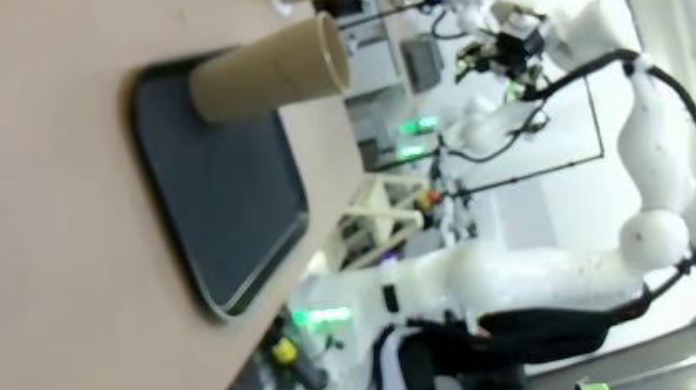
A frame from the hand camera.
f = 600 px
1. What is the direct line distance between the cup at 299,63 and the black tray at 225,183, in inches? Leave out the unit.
6.5
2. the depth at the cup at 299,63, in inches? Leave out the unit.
22.5
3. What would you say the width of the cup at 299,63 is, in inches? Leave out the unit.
2.7
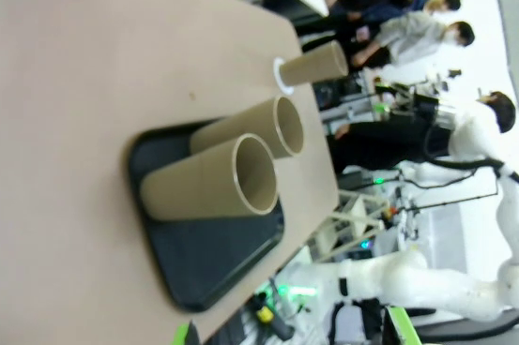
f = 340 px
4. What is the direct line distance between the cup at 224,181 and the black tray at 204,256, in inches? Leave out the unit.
8.0
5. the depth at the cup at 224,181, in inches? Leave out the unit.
13.1
